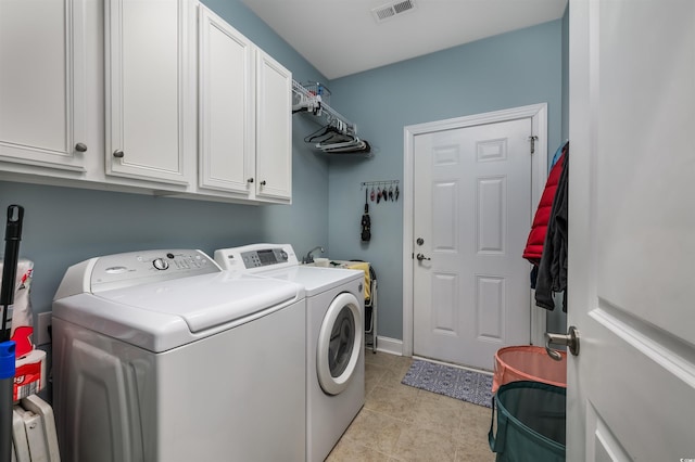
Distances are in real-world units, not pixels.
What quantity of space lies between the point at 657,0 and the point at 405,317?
99.7 inches

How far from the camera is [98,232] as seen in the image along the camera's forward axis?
1.27m

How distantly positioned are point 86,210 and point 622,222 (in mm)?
1795

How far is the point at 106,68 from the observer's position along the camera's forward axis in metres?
1.01

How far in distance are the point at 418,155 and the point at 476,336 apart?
5.60 feet

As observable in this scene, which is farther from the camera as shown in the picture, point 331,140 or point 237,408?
point 331,140

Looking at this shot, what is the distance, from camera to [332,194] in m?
3.02

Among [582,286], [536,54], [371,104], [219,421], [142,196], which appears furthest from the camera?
[371,104]

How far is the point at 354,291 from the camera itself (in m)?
1.69

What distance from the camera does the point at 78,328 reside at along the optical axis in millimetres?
938

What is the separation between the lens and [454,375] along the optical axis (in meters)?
2.32

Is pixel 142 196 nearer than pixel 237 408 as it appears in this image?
No

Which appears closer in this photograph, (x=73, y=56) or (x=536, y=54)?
(x=73, y=56)

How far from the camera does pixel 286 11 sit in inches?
81.6

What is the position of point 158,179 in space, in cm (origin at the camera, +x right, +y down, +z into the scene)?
(-80, -22, 118)

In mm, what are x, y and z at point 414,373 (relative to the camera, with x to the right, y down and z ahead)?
(562, 1201, 2350)

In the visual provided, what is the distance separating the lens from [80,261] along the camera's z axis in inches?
47.9

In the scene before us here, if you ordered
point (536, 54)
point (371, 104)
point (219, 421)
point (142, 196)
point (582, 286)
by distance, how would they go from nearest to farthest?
point (582, 286) → point (219, 421) → point (142, 196) → point (536, 54) → point (371, 104)

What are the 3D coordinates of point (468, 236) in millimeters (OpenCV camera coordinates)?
(1059, 52, 2443)

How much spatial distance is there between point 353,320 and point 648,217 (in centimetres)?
150

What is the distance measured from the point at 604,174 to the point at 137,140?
4.85 ft

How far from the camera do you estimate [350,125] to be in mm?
2721

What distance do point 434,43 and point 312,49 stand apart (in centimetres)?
108
